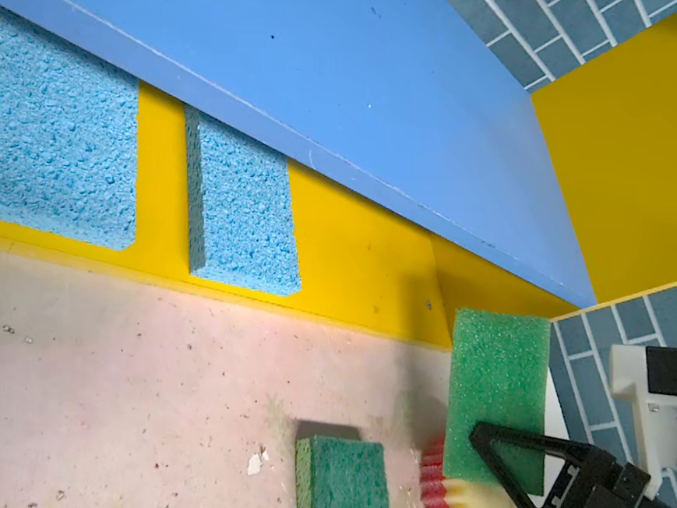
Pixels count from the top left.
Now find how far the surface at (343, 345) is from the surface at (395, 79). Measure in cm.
20.0 centimetres
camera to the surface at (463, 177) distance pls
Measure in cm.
30.0 centimetres
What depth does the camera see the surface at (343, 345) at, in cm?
40.2 centimetres
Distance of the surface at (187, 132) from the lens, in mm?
326 millimetres
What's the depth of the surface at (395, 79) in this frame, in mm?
272 millimetres
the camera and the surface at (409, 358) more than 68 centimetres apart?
no
